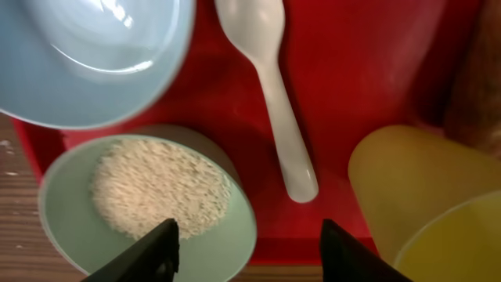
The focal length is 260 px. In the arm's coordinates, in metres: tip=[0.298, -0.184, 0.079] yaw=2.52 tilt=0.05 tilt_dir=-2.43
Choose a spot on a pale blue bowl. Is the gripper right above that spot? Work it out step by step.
Pale blue bowl: pixel (58, 95)
Where the gripper would land: (249, 142)
Error right in the image ≈ -0.101 m
Error up in the image ≈ 0.038 m
Image right, in the arm's axes = (cos(yaw), sin(yaw)) = (cos(2.52), sin(2.52)) = (-0.813, 0.582)
Image up, in the arm's axes = (-sin(yaw), cos(yaw)) = (-0.582, -0.813)
Move = error right × image right + error up × image up = -0.101 × (-0.813, 0.582) + 0.038 × (-0.582, -0.813) = (0.060, -0.090) m
Target = tip + move = (0.298, -0.184) + (0.060, -0.090) = (0.358, -0.274) m
Length of the move = √(0.060² + (-0.090)²) = 0.108 m
Lined up (within 0.02 m)? 0.108 ≥ 0.02, so no
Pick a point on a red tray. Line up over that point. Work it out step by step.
Red tray: pixel (371, 53)
Where the gripper would land: (249, 142)
Error right in the image ≈ 0.072 m
Error up in the image ≈ 0.059 m
Image right, in the arm's axes = (cos(yaw), sin(yaw)) = (cos(2.52), sin(2.52)) = (-0.813, 0.582)
Image up, in the arm's axes = (-sin(yaw), cos(yaw)) = (-0.582, -0.813)
Move = error right × image right + error up × image up = 0.072 × (-0.813, 0.582) + 0.059 × (-0.582, -0.813) = (-0.093, -0.006) m
Target = tip + move = (0.298, -0.184) + (-0.093, -0.006) = (0.205, -0.190) m
Length of the move = √((-0.093)² + (-0.006)²) = 0.093 m
Lined up already (within 0.02 m)? 0.093 ≥ 0.02, so no
